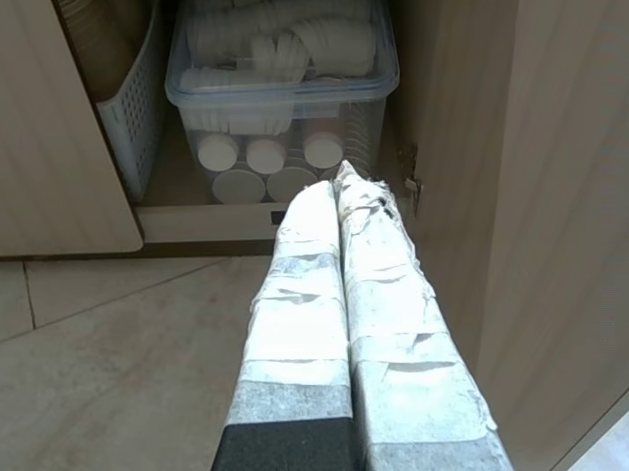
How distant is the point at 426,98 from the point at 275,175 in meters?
0.26

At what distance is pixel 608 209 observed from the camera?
35.1 cm

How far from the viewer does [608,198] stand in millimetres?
349

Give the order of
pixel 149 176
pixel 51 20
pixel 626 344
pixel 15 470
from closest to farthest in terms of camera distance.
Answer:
pixel 626 344 < pixel 51 20 < pixel 15 470 < pixel 149 176

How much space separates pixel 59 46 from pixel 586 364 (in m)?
0.57

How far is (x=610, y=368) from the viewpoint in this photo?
371mm

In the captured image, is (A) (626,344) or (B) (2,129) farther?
(B) (2,129)

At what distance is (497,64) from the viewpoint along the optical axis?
1.565ft

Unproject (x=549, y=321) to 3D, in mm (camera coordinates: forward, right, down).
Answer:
(446, 181, 66)

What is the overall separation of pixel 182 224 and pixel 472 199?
0.46m

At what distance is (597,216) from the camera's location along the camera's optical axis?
0.36m

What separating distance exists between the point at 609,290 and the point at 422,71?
1.349ft

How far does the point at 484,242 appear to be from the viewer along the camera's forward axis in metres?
0.55

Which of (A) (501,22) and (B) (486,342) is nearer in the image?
(A) (501,22)

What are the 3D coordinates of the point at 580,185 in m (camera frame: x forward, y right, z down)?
(0.375, 0.173, -0.032)

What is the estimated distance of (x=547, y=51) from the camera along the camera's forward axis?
39.3cm

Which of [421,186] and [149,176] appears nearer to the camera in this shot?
[421,186]

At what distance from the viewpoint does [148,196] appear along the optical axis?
2.985 feet

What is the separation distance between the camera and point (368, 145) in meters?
0.80

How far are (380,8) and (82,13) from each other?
0.42 meters

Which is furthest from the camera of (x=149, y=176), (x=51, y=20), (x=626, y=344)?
(x=149, y=176)

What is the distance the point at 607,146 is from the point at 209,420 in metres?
0.59

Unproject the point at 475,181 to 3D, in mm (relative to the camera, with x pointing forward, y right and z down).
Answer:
(553, 154, -52)
